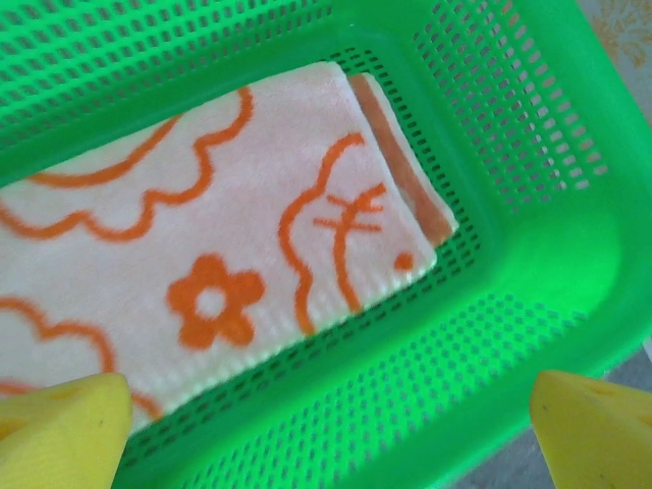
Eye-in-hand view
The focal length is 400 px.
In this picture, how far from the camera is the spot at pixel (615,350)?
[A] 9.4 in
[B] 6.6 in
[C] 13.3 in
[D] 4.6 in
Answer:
B
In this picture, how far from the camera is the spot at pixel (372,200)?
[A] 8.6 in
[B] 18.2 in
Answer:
A
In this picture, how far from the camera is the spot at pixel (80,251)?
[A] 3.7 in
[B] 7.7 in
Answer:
B
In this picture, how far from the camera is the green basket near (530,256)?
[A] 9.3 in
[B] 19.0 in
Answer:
A
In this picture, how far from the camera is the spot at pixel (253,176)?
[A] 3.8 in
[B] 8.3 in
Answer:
B
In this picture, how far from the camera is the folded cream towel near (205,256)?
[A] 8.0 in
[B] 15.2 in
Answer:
A
